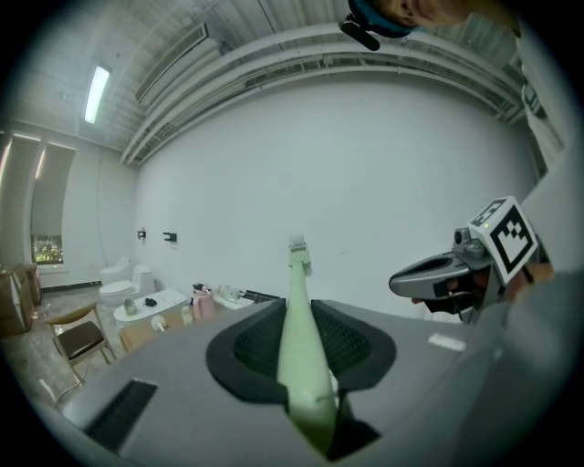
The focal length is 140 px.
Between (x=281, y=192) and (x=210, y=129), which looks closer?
(x=281, y=192)

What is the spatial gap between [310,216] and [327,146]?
1.646 feet

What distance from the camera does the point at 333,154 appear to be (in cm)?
82.0

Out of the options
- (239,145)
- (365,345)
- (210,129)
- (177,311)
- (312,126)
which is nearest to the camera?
(365,345)

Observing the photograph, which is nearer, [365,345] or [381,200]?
[365,345]

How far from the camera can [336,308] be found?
0.096m

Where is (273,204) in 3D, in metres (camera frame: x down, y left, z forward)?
(-0.192, 0.141, 0.932)

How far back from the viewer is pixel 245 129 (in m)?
1.040

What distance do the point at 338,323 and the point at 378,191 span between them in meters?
0.878

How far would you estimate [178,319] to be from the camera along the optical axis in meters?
0.563

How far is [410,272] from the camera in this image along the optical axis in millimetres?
162

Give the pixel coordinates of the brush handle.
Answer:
(302, 351)

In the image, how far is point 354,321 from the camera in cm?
6.9

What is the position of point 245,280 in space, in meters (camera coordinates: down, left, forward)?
(0.367, 0.371, 0.985)

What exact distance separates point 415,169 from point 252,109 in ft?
4.781

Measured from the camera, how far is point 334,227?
0.811m

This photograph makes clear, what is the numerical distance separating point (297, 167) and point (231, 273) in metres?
0.947

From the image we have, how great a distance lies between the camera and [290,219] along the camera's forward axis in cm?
89.3
